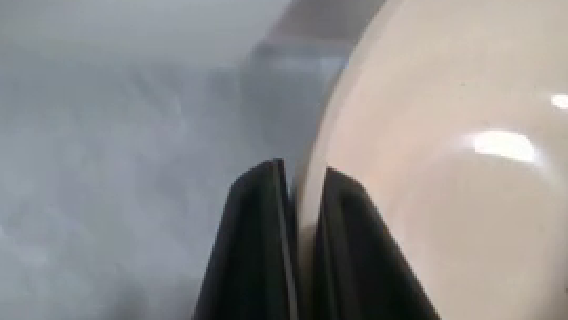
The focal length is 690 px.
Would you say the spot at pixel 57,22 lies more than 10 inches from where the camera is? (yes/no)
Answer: Yes
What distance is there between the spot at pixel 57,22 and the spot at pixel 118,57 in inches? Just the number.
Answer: 4.2
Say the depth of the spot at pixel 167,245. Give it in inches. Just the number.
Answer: 29.1
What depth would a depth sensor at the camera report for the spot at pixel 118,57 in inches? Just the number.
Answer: 26.0
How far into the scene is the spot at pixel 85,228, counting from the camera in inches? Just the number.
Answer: 28.1
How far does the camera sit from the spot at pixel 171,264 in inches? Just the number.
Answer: 29.0
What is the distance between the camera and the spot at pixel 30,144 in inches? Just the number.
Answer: 28.0
